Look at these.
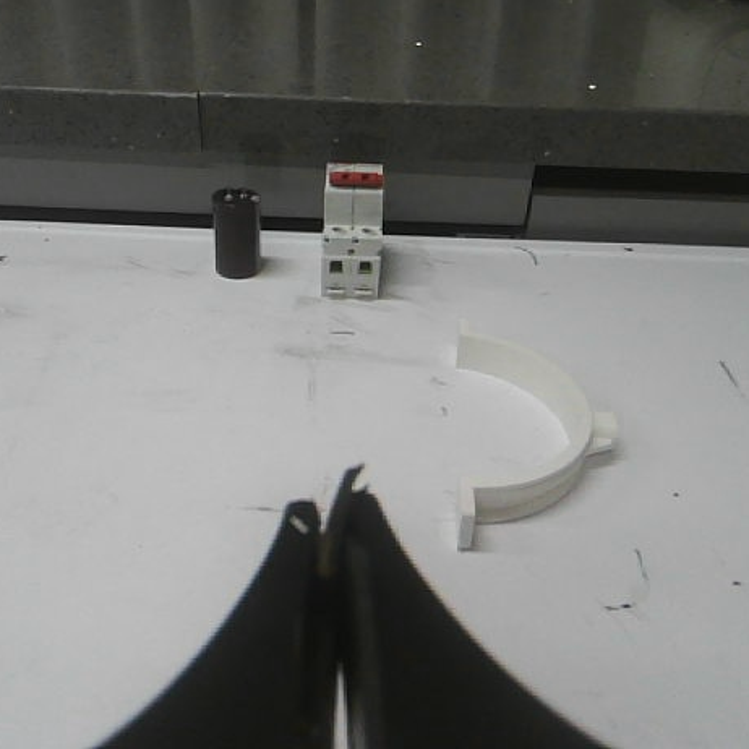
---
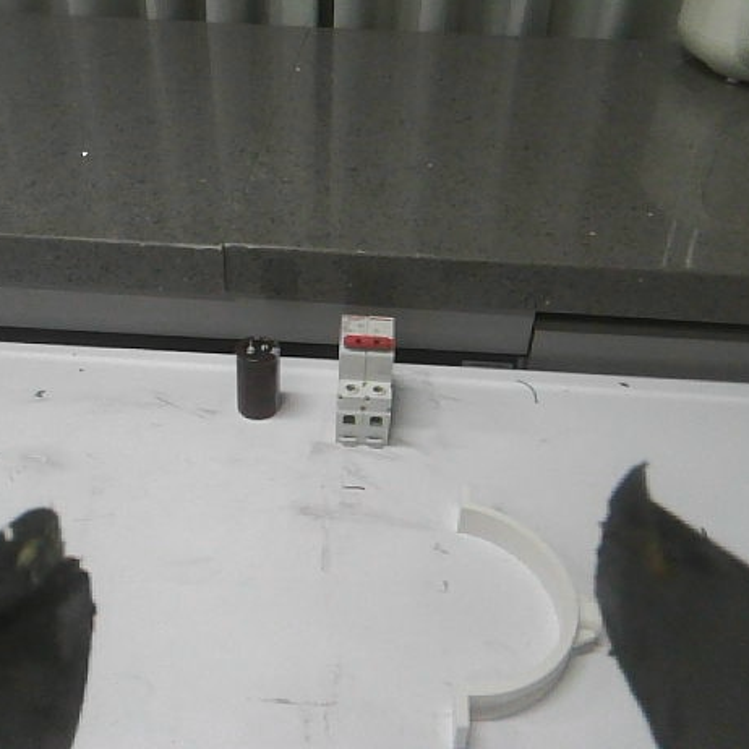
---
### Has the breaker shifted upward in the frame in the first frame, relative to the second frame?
yes

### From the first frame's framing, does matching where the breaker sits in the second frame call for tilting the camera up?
yes

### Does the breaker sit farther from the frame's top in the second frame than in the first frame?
yes

